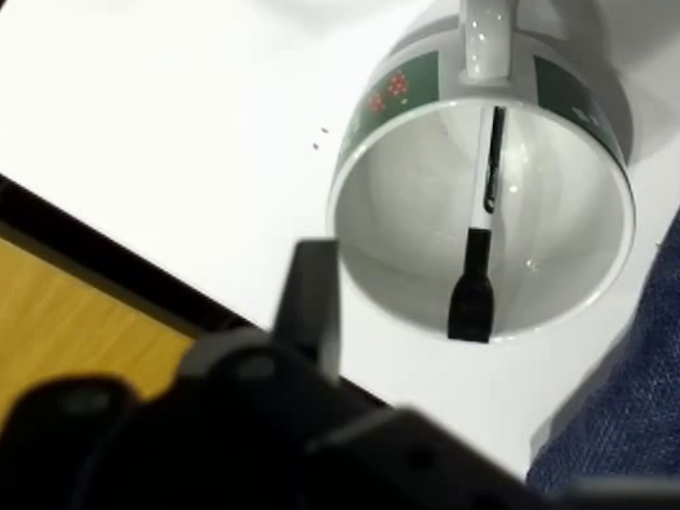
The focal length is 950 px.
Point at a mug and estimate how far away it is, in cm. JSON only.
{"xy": [484, 69], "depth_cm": 34.7}
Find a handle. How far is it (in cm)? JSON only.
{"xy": [489, 7], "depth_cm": 34.8}
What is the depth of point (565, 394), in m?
0.554
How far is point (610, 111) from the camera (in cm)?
44.5
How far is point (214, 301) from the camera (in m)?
0.513
